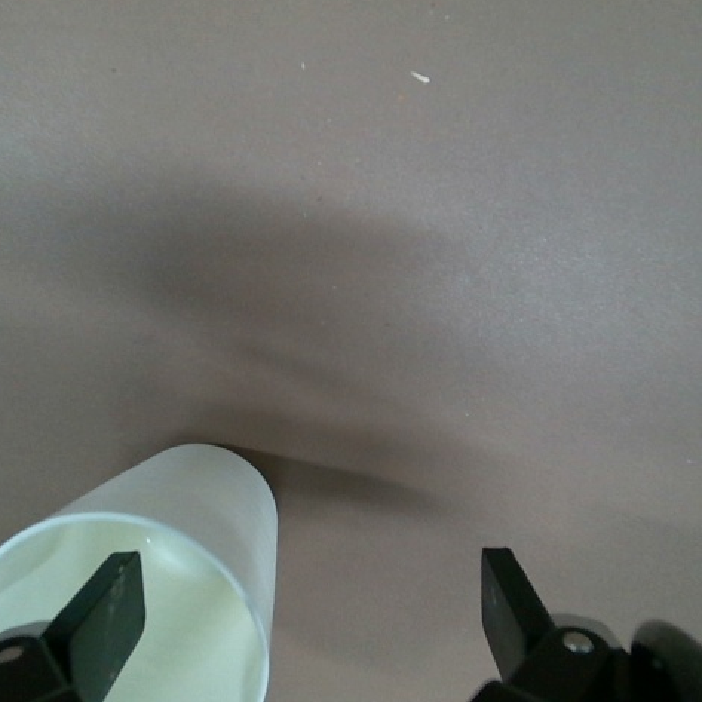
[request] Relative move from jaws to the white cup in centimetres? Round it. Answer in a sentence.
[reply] The move that takes the tool tip to the white cup, in its own frame, is 3 centimetres left, 2 centimetres up and 1 centimetre back.
